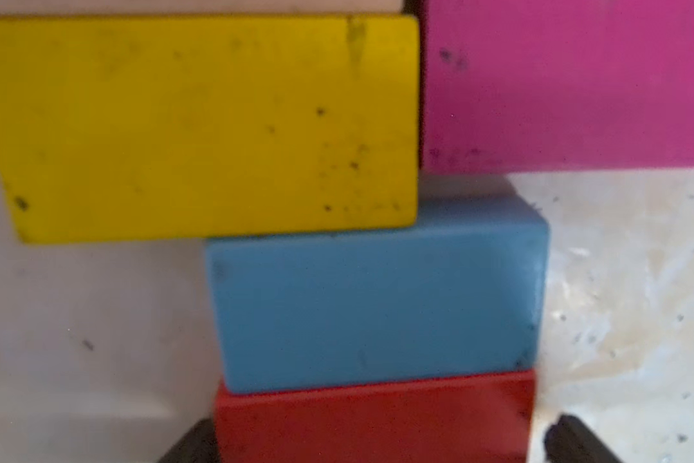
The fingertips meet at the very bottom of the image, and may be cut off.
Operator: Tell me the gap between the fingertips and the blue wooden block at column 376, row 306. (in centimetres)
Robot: 3.8 cm.
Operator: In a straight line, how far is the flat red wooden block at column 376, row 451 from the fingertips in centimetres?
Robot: 1.2 cm.
